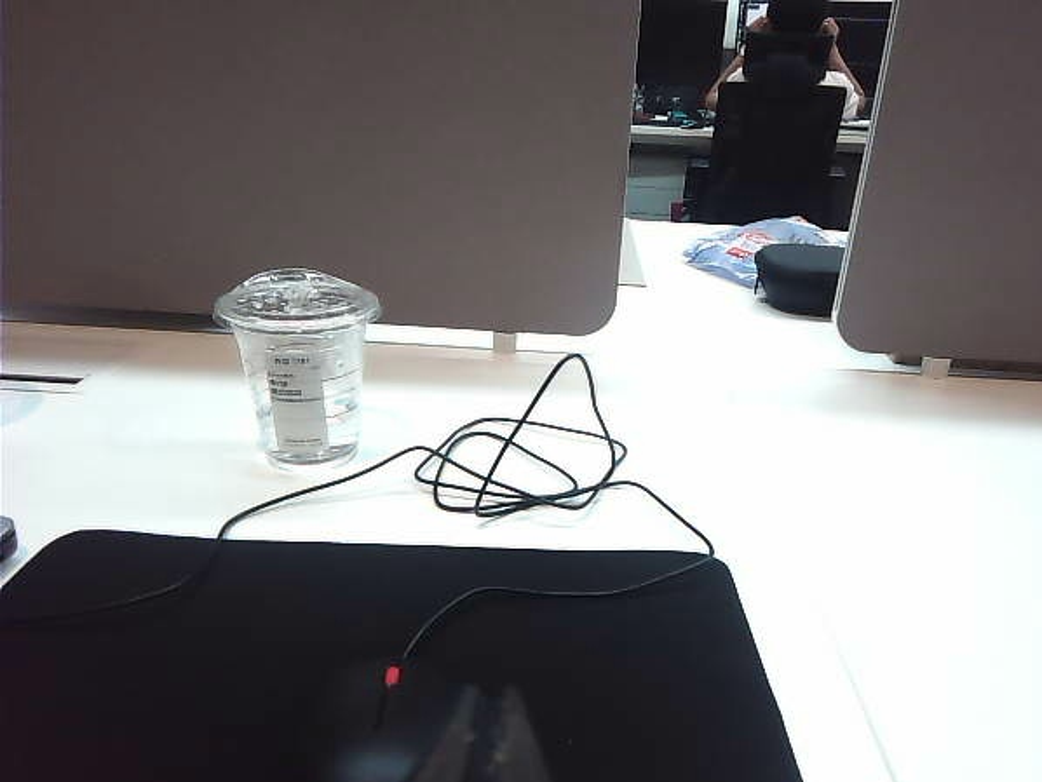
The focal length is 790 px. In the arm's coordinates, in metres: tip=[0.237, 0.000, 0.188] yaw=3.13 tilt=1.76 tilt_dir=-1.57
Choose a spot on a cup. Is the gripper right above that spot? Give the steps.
Cup: at (297, 321)
Going straight down, the gripper lands: below the picture
Error right in the picture ≈ -0.153 m
Error up in the picture ≈ 0.376 m
Picture right, in the arm's axes = (cos(yaw), sin(yaw)) = (cos(3.13), sin(3.13)) = (-1.000, 0.012)
Picture up, in the arm's axes = (-sin(yaw), cos(yaw)) = (-0.012, -1.000)
Move = error right * picture right + error up * picture up = -0.153 * (-1.000, 0.012) + 0.376 * (-0.012, -1.000) = (0.148, -0.378) m
Target = tip + move = (0.237, 0.000) + (0.148, -0.378) = (0.385, -0.378) m
Length of the move = sqrt(0.148^2 + (-0.378)^2) = 0.406 m
Lined up (within 0.02 m)? 0.406 >= 0.02, so no
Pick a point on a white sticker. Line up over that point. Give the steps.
White sticker: at (291, 366)
Going straight down, the gripper lands: below the picture
Error right in the picture ≈ -0.157 m
Error up in the picture ≈ 0.373 m
Picture right, in the arm's axes = (cos(yaw), sin(yaw)) = (cos(3.13), sin(3.13)) = (-1.000, 0.012)
Picture up, in the arm's axes = (-sin(yaw), cos(yaw)) = (-0.012, -1.000)
Move = error right * picture right + error up * picture up = -0.157 * (-1.000, 0.012) + 0.373 * (-0.012, -1.000) = (0.153, -0.375) m
Target = tip + move = (0.237, 0.000) + (0.153, -0.375) = (0.390, -0.375) m
Length of the move = sqrt(0.153^2 + (-0.375)^2) = 0.405 m
Lined up to begin with (within 0.02 m)? 0.405 >= 0.02, so no
